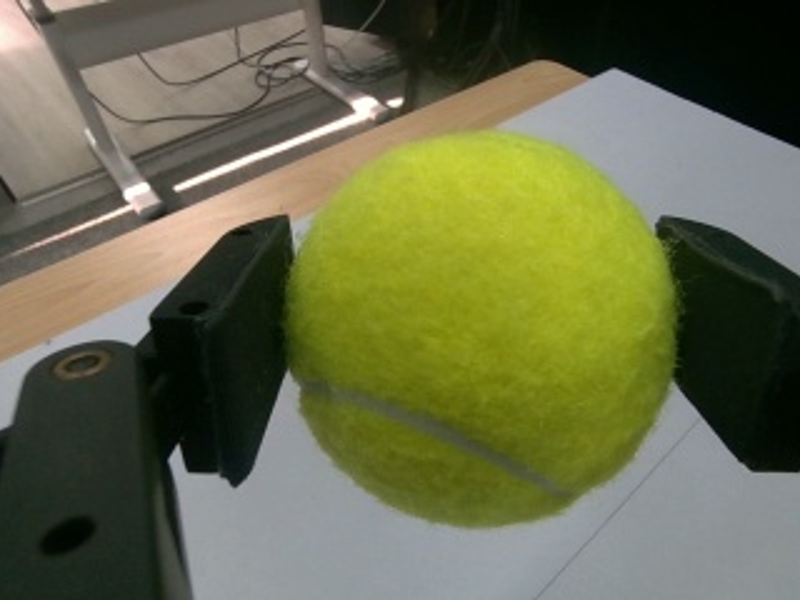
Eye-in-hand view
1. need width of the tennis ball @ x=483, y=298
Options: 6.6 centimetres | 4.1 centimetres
6.6 centimetres
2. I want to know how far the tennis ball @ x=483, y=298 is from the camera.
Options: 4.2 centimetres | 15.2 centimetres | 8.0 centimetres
8.0 centimetres
